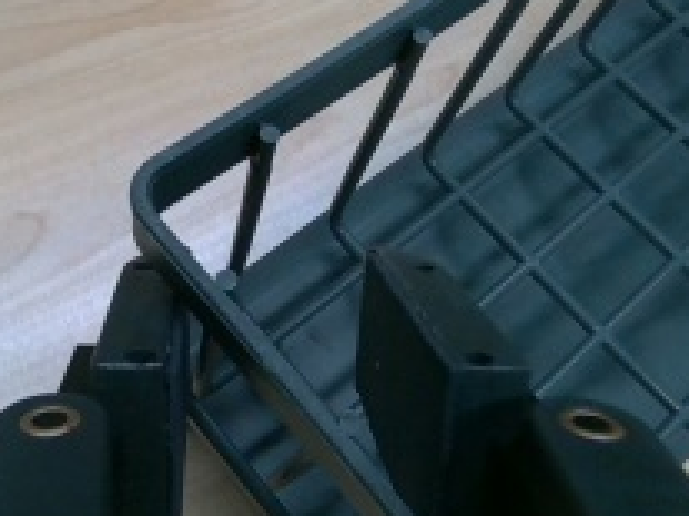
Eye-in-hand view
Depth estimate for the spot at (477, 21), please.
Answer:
24.8 cm
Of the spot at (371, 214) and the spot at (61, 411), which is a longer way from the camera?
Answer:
The spot at (371, 214)
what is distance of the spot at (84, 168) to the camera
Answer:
19.2 cm
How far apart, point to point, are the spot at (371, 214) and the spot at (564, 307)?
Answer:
5.5 cm
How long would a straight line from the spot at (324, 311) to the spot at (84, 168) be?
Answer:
7.7 cm
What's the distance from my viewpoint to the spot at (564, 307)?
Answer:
20.0 cm
